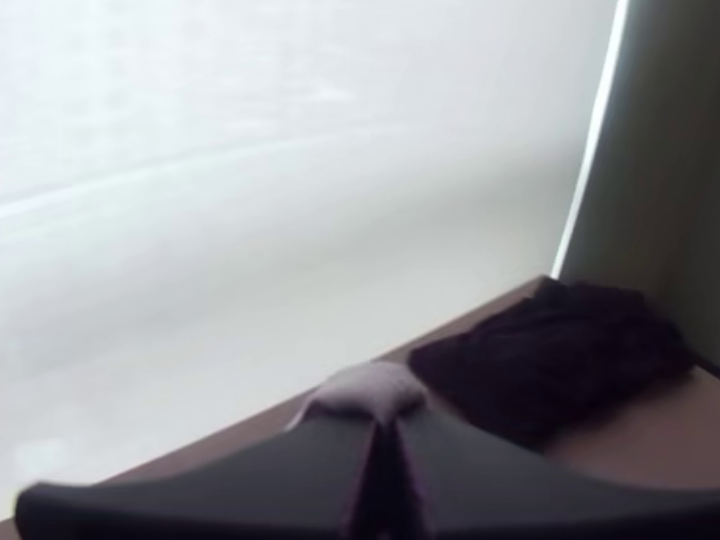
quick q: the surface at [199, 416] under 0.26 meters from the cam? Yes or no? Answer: no
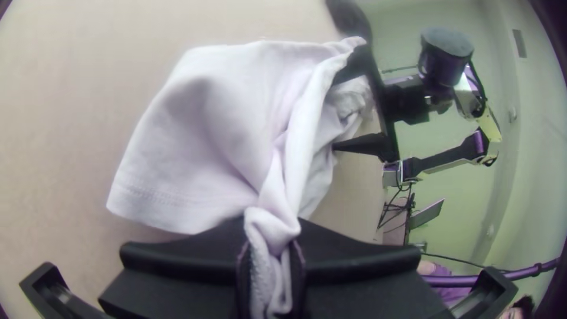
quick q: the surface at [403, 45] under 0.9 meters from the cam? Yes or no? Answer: no
